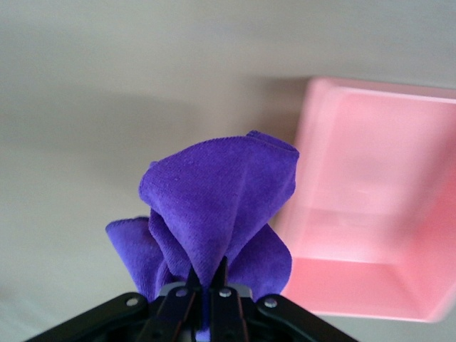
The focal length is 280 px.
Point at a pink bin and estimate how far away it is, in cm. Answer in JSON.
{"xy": [366, 226], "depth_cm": 43.7}
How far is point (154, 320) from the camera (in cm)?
9.3
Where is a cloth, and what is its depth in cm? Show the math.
Pixel: (212, 195)
Opposite edges: (201, 142), (204, 286)
Apparent span = sqrt((204 - 201)**2 + (286 - 142)**2) = 144 px
Actual span ~ 7.9 cm
Distance from the camera = focal length * actual span / apparent span = 280 * 7.9 / 144 = 15.4 cm
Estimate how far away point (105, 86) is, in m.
0.339
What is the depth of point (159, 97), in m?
0.345
